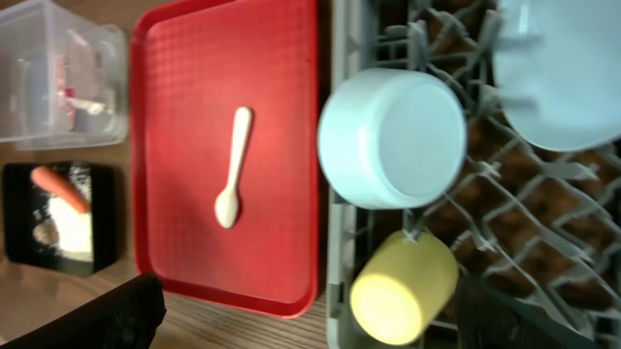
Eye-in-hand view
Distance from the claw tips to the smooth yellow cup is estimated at 6.0 inches.
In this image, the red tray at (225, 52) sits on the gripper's left.
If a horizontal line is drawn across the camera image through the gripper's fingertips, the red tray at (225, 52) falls above it.
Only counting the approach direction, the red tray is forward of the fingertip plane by 14.5 inches.
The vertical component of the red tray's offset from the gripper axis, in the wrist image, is 1.8 inches up.
